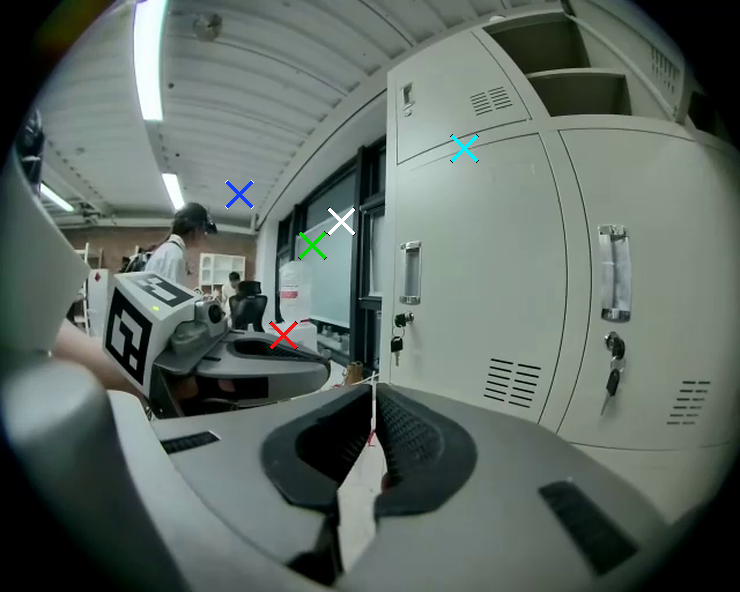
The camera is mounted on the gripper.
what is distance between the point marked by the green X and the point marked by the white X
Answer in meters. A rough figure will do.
About 0.7 metres, straight-line.
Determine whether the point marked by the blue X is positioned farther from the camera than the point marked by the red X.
yes
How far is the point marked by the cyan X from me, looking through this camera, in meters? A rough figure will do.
It's roughly 0.2 metres from the lens.
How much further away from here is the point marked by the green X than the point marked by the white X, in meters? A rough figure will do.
My estimate is 0.5 metres.
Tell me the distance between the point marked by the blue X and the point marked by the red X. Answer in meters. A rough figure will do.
The distance is about 3.2 metres.
